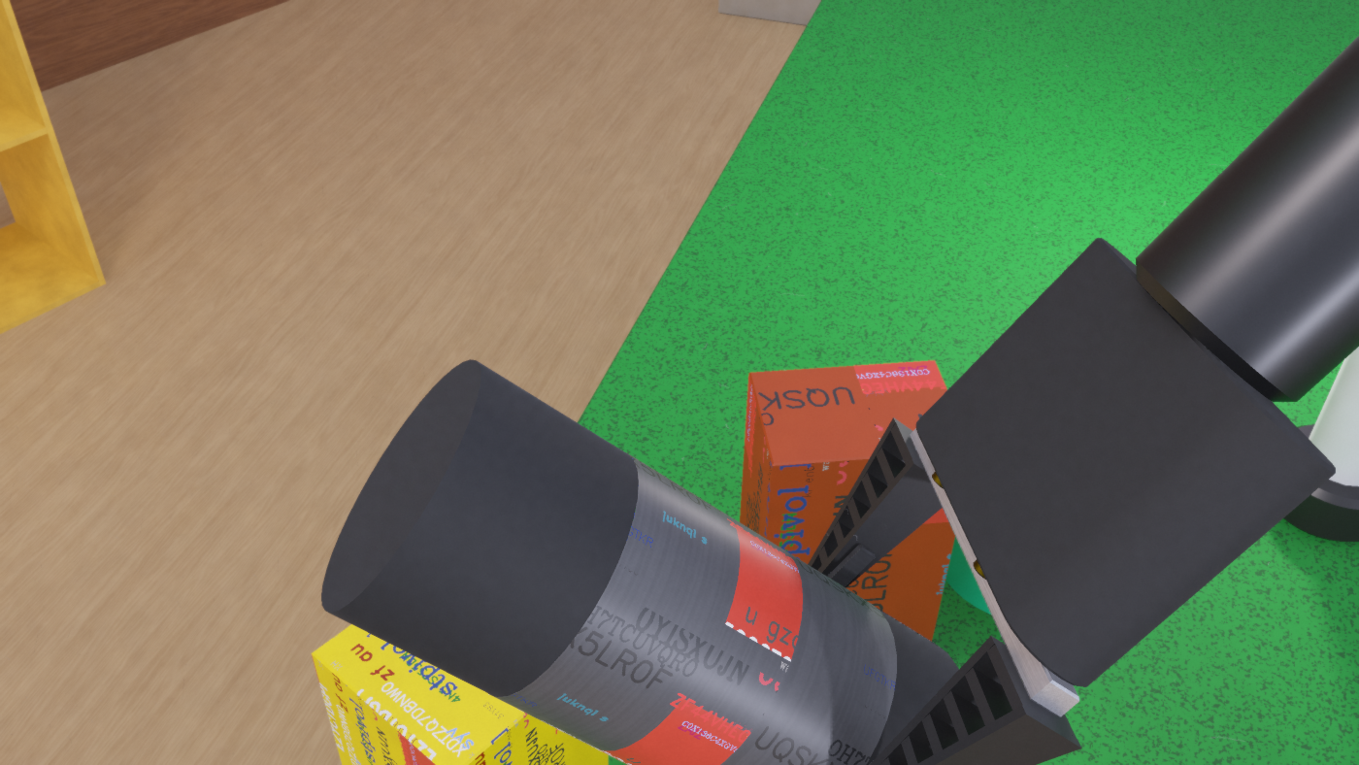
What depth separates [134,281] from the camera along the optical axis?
7.112ft

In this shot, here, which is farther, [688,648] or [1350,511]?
[1350,511]

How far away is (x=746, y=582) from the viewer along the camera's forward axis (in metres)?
0.270

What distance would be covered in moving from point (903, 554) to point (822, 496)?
0.203ft

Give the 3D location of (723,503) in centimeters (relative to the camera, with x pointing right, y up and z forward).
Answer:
(2.7, -7.4, 77.3)

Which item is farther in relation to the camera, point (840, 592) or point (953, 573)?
point (953, 573)

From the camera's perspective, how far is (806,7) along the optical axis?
9.707 ft

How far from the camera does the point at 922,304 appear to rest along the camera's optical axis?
0.933 meters

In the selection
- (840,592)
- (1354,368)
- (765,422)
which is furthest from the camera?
(1354,368)

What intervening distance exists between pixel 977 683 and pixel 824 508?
32.7 cm

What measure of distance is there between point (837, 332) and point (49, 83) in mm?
2385

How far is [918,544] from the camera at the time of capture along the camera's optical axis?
1.980 feet

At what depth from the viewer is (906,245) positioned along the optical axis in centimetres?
99.3

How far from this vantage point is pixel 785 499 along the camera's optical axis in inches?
22.57

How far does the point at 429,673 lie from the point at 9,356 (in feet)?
6.117

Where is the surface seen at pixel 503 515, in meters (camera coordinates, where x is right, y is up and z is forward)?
(-0.034, -0.026, 0.243)

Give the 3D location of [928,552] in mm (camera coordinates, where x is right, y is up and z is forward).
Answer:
(120, -82, 609)

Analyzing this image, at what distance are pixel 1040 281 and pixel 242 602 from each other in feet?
3.716

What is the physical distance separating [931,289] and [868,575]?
38.4 centimetres

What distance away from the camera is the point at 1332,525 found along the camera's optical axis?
74.4cm

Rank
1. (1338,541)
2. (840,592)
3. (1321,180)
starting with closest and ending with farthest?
(1321,180)
(840,592)
(1338,541)

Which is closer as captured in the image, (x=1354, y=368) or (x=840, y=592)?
(x=840, y=592)

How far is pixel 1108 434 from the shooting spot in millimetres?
253
